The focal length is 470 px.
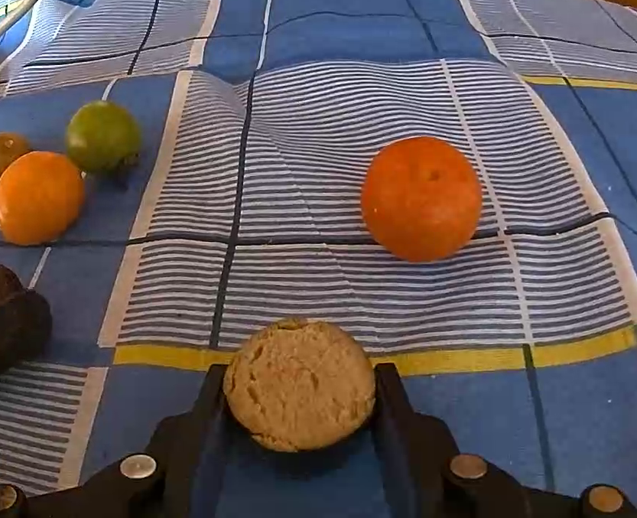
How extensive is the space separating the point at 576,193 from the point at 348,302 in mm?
99

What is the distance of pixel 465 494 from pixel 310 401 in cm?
4.1

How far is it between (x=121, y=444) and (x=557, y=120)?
21.9 centimetres

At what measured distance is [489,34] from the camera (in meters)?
0.25

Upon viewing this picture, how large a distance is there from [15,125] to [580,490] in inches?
11.28

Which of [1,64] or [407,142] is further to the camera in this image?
[1,64]

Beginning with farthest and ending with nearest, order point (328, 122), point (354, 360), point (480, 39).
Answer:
point (480, 39)
point (328, 122)
point (354, 360)

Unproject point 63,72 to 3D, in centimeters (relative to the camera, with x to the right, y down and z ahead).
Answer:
(-15.8, -11.6, 24.6)

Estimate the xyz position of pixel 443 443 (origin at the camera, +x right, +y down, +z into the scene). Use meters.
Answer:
(0.025, 0.037, 0.088)

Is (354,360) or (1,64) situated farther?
(1,64)

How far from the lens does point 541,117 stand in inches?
7.53

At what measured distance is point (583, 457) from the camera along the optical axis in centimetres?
10.4

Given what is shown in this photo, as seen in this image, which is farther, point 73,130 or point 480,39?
point 480,39

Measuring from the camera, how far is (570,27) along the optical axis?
0.847 feet

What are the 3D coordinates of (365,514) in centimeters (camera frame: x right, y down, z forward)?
(1.2, 6.2, 10.3)

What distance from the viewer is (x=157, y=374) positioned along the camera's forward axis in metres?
0.13

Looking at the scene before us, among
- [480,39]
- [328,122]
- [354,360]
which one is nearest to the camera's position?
[354,360]

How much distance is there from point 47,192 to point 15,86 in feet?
0.51

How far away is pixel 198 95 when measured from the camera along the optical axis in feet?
0.69

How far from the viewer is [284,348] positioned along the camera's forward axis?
0.11 m

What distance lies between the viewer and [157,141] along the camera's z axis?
0.641ft

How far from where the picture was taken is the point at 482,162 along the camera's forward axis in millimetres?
178

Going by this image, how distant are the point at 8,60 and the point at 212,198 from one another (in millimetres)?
255
